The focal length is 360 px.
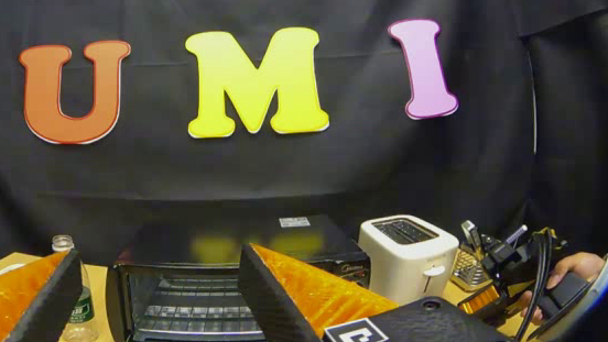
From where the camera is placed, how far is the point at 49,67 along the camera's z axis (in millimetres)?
660

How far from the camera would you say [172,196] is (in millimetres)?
769

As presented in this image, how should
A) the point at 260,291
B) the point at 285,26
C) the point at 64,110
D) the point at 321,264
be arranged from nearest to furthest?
1. the point at 260,291
2. the point at 321,264
3. the point at 64,110
4. the point at 285,26

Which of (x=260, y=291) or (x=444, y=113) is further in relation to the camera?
(x=444, y=113)

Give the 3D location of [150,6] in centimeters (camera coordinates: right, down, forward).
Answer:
(-36.7, -47.3, 73.2)

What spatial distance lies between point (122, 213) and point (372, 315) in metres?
0.787

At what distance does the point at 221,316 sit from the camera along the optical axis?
1.648ft

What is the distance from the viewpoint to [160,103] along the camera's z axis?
74.7 centimetres

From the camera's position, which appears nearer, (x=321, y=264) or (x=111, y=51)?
(x=321, y=264)

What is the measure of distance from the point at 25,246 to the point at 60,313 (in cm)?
89.4

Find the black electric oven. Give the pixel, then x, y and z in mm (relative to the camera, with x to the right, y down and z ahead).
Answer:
(181,297), at (-180, 249, 536)

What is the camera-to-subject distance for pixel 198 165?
777 millimetres

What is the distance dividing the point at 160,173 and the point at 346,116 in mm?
463

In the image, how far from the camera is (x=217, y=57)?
0.774 metres

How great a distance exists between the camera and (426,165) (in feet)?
2.906

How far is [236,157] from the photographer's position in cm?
79.5

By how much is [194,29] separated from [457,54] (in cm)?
72.9

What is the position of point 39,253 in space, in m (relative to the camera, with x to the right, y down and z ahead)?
(-0.653, 0.293, 0.721)

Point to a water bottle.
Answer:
[82,313]

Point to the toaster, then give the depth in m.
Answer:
[401,252], 0.515 m
